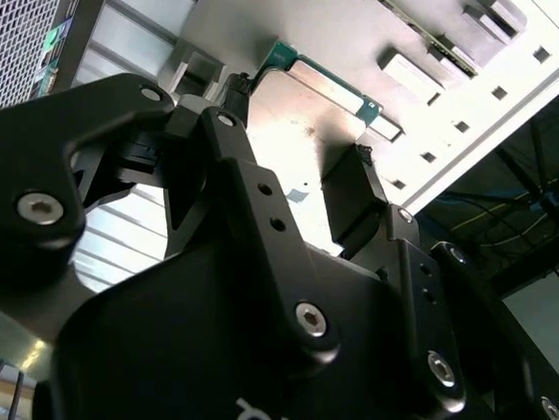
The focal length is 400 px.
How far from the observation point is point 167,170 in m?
0.109

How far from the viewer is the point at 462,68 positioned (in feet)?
0.988

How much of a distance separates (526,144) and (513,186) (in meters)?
0.170

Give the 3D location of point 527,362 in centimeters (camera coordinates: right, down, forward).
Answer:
(5.9, 3.6, 9.6)

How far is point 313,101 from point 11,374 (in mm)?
1119

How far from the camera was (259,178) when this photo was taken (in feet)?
0.303

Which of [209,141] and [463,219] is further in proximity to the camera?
[463,219]

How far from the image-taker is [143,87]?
105 millimetres

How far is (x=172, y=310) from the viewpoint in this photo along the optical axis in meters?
0.066

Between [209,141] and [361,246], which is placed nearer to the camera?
[209,141]

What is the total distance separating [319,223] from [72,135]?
1.220 ft

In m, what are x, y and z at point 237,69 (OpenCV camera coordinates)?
(-0.034, -0.114, 0.320)

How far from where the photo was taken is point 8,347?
0.197 feet

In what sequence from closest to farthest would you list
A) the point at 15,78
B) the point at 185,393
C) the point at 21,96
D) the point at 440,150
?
1. the point at 185,393
2. the point at 15,78
3. the point at 21,96
4. the point at 440,150

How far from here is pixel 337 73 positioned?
0.323 m

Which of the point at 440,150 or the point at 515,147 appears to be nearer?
the point at 440,150

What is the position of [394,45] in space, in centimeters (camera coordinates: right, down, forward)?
(9.0, -12.9, 31.1)

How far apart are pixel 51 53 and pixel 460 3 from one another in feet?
0.985

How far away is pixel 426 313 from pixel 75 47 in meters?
0.312

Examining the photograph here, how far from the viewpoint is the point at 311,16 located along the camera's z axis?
0.972ft

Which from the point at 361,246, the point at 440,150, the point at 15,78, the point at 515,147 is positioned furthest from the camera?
the point at 515,147

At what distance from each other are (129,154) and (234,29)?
23.4 cm

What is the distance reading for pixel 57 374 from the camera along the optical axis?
0.172 feet
